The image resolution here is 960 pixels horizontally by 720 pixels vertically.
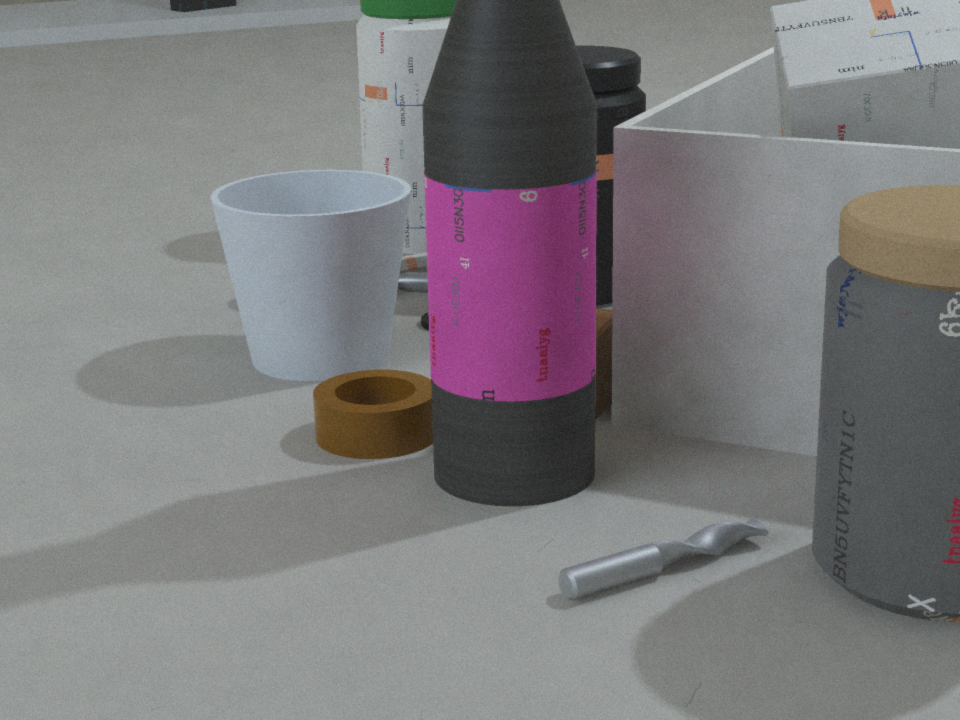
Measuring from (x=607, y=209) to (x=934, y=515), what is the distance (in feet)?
1.09

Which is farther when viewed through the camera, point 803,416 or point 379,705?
point 803,416

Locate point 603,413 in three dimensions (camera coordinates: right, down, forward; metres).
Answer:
(0.050, 0.022, 0.657)

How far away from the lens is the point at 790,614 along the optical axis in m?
0.49

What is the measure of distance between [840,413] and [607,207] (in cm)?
30.6

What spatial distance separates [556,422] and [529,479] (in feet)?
0.07

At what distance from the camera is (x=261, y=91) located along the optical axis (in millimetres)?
1399

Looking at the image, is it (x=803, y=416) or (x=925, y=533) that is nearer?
(x=925, y=533)

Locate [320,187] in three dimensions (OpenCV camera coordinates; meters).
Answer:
(-0.073, -0.079, 0.743)

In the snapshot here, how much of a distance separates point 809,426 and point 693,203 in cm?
9.5

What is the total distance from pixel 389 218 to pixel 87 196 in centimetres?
41.7

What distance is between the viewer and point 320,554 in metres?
0.54

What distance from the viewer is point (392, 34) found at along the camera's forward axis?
833 mm

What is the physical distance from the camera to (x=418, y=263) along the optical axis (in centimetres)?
84.7

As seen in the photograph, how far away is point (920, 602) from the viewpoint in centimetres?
48.2

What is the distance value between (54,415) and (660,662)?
310 mm

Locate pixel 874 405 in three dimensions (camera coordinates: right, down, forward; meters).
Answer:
(0.115, 0.013, 0.472)

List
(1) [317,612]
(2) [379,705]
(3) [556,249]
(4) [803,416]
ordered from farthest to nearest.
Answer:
(4) [803,416] → (3) [556,249] → (1) [317,612] → (2) [379,705]

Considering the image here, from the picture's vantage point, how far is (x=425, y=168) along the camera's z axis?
0.56 meters

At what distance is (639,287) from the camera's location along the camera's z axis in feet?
2.04

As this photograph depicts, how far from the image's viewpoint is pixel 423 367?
715 mm

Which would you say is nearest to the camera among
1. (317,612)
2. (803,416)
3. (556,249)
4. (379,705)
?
(379,705)

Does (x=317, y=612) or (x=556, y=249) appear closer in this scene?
(x=317, y=612)
